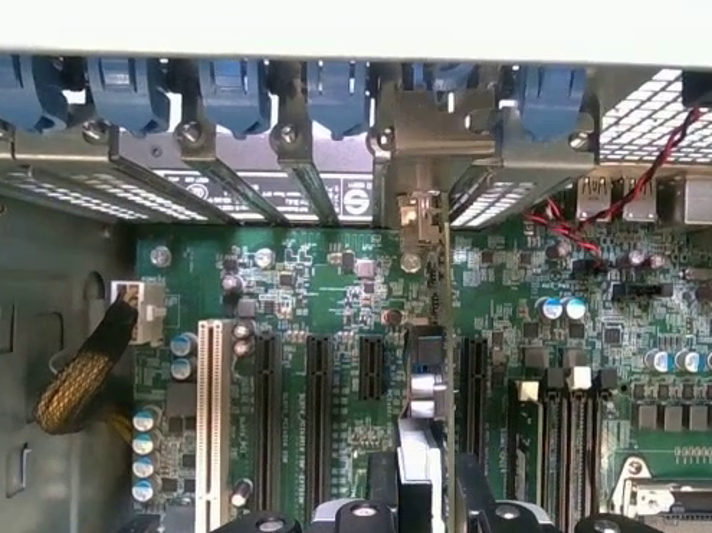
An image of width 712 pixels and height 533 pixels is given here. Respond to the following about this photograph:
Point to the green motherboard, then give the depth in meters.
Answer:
[340,277], 0.228 meters

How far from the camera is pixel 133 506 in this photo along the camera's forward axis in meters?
0.221

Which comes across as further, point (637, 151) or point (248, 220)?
point (248, 220)

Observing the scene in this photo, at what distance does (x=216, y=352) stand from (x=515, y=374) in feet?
0.386

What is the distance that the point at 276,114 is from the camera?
11.9 centimetres

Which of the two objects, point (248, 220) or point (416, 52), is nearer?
point (416, 52)

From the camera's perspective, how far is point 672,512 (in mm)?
216

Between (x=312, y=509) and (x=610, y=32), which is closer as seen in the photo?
(x=610, y=32)

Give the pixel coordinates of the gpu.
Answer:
[420, 379]

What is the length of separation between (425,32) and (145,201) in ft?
0.405

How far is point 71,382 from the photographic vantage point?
16.0 cm

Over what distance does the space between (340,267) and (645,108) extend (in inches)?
4.95

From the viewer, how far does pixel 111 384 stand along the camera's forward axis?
0.218 metres

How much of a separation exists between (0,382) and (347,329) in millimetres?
117

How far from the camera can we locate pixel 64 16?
0.260 ft

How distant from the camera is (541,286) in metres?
0.226

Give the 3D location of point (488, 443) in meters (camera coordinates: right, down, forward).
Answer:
(0.053, 0.071, 0.222)

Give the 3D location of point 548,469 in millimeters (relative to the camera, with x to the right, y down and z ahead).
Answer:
(77, 81, 220)

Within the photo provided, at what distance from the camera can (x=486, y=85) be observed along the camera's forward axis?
0.117 metres
